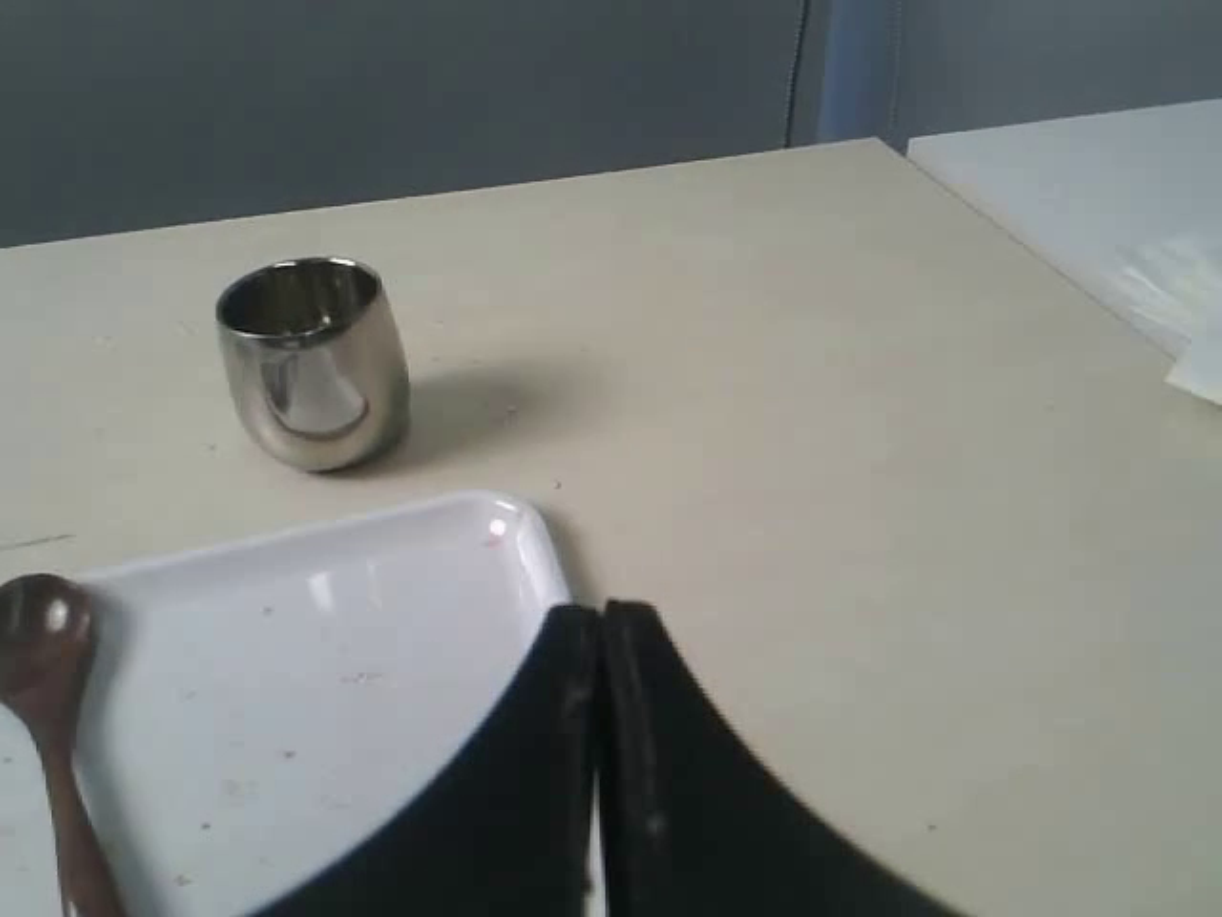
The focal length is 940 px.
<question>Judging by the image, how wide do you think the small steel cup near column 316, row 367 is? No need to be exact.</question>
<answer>70 mm.</answer>
